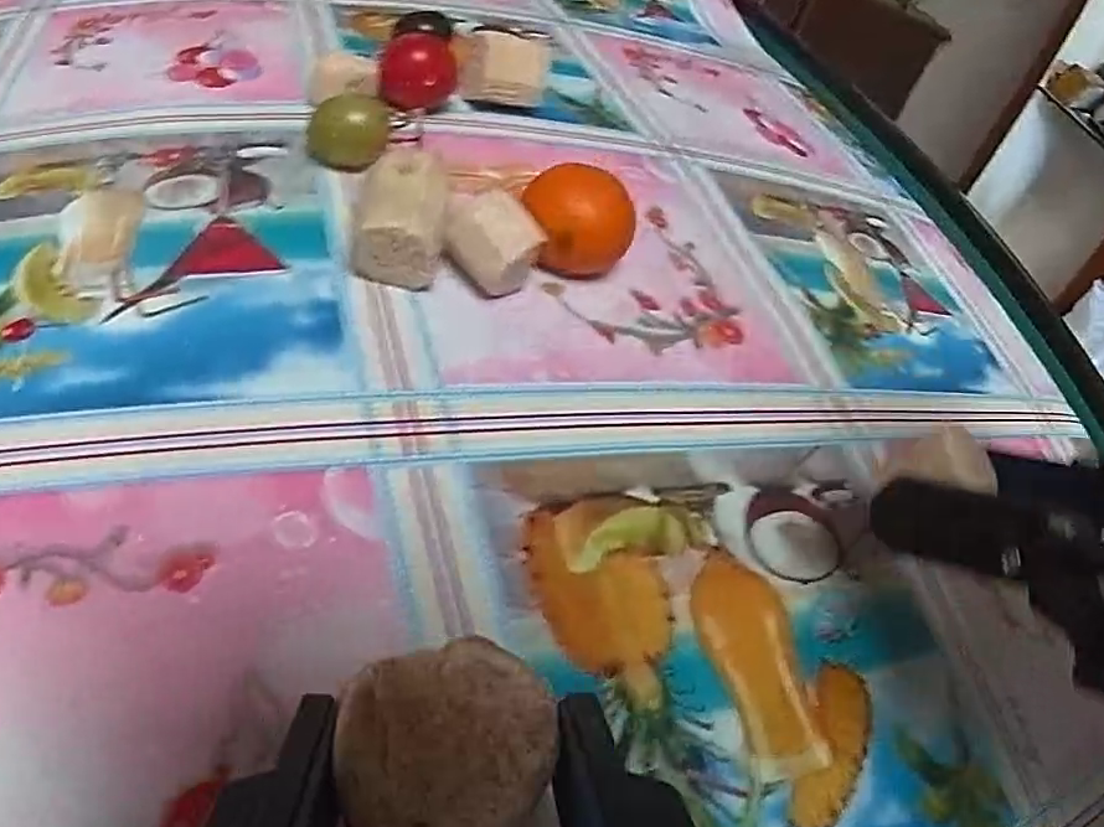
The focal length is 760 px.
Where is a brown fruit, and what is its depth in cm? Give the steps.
Location: (444, 748)
Edges: (334, 746), (556, 746)
Span in the image = 556 - 334 = 222 px
Physical span ≈ 3.1 cm
Distance from the camera = focal length × physical span / span in the image = 760 × 3.1 / 222 = 10.6 cm
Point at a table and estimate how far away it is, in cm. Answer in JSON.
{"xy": [333, 434], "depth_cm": 17.4}
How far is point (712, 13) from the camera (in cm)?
44.5
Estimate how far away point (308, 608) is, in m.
0.15
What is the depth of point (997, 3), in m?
0.96
